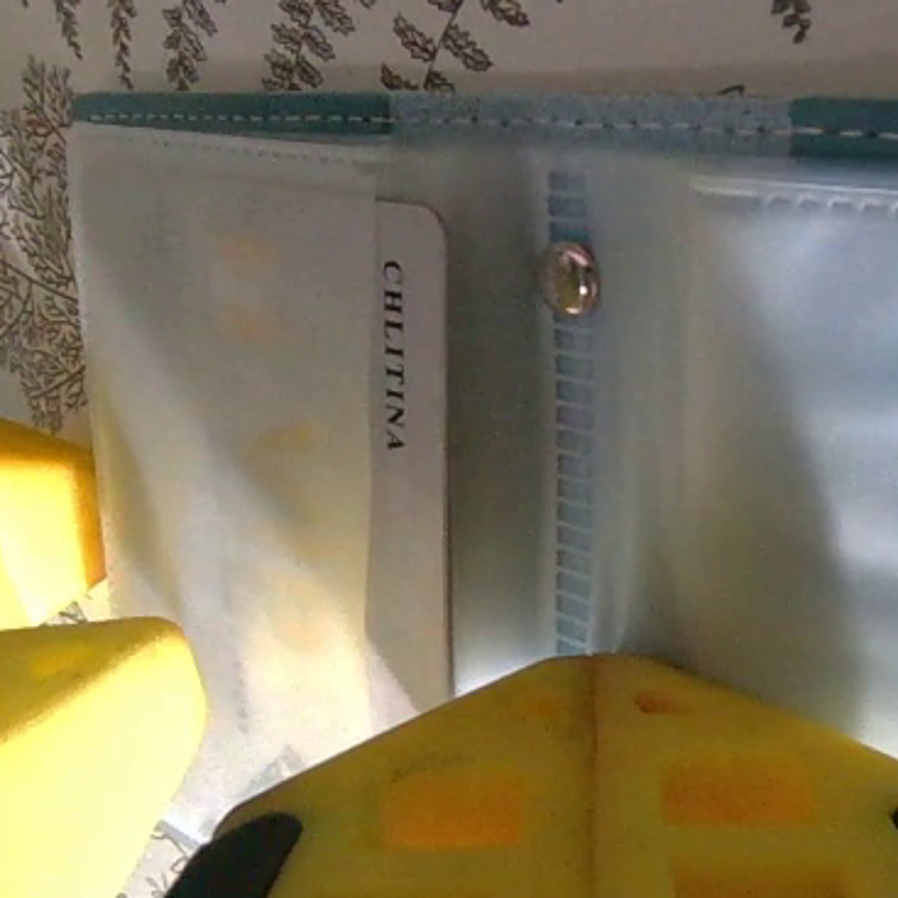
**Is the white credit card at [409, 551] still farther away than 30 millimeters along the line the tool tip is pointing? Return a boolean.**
false

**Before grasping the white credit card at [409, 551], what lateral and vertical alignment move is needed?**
left: 19 millimeters / up: 9 millimeters

